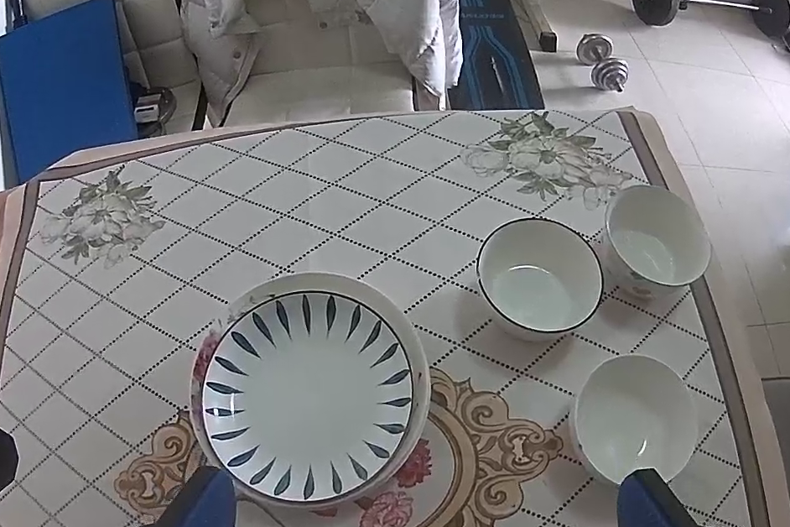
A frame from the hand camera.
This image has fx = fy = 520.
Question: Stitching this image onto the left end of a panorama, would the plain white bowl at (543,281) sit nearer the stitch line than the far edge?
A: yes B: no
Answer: A

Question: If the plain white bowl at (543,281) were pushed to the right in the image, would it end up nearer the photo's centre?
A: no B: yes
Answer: A

